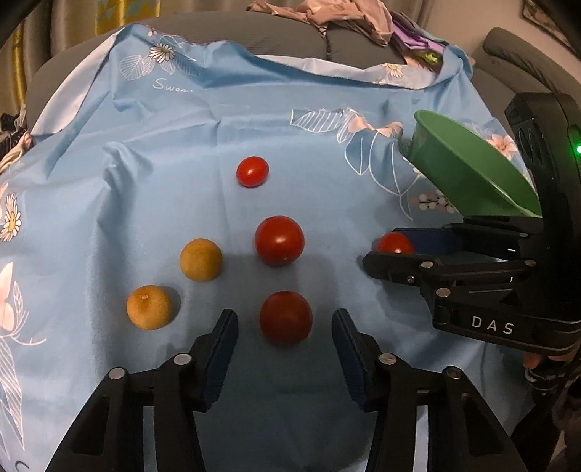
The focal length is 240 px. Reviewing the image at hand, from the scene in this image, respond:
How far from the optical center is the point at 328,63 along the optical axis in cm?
44.5

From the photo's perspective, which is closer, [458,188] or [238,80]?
[458,188]

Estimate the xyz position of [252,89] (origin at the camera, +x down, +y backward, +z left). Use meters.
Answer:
(-0.279, -0.380, 0.071)

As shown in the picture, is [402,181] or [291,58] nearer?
[402,181]

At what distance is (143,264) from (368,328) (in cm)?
15.0

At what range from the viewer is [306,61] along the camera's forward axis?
435 mm

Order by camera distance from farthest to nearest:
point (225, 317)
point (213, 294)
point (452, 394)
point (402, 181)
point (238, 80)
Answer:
point (238, 80)
point (402, 181)
point (213, 294)
point (225, 317)
point (452, 394)

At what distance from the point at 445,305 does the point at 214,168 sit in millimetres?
208

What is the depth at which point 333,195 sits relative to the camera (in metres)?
0.206

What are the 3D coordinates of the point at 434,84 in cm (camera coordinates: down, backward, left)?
(-45.4, -48.6, -41.9)

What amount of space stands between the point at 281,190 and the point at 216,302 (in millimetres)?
112

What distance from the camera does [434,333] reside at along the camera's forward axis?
0.410ft

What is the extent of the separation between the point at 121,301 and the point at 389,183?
0.241 meters

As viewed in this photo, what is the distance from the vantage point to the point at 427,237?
14.8cm

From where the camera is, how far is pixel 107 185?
135 mm

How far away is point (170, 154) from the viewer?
0.669 ft

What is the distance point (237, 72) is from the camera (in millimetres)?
394

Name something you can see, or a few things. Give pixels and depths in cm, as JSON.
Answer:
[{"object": "blue flowered cloth", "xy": [174, 153], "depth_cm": 20.5}]
